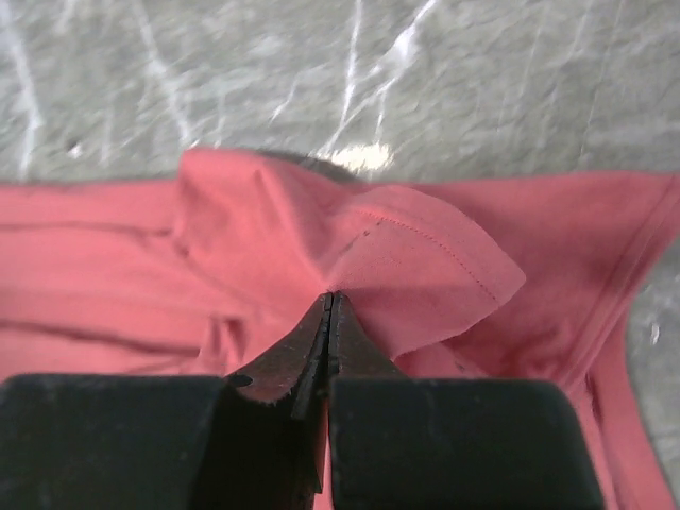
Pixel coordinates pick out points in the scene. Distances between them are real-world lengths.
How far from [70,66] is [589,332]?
0.350 m

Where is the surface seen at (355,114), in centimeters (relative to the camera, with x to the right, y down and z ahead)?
(0.4, -7.4, 22.4)

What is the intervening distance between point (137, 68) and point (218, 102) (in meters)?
0.063

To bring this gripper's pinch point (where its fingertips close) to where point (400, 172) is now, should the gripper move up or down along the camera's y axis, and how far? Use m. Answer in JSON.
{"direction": "up", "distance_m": 0.061}

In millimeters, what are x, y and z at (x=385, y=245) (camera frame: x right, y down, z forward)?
(15, -3, 170)

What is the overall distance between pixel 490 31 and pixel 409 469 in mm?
217

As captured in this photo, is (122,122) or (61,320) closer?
(122,122)

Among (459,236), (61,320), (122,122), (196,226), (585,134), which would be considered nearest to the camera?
(459,236)

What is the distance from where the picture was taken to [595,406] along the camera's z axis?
0.206 m

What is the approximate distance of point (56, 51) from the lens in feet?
0.908

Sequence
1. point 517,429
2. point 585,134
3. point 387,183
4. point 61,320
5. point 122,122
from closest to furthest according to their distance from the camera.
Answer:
point 517,429
point 585,134
point 387,183
point 122,122
point 61,320

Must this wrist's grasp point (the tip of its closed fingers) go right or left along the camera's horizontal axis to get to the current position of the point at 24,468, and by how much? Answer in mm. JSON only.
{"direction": "left", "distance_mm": 18}

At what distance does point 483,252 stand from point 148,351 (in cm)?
24.4

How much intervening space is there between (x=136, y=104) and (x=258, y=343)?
0.172 meters

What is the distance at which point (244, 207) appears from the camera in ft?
0.730

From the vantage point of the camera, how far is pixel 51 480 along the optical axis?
2.9 cm

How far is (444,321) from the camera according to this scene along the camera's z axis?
0.173m

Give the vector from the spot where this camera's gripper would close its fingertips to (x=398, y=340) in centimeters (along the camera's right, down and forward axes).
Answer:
(2.5, 1.7, 1.8)

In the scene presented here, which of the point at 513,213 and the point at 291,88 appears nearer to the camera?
the point at 513,213

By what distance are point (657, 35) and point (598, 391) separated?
0.165 meters

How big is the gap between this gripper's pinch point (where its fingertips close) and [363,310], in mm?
23

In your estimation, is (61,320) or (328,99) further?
(61,320)

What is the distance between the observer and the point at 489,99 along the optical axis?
20.3 centimetres

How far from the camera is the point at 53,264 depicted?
31.2 centimetres

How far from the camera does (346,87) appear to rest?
8.79 inches

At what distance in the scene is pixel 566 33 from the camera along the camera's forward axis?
0.188 meters

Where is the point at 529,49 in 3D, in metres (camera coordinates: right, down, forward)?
(0.085, -0.095, 0.194)
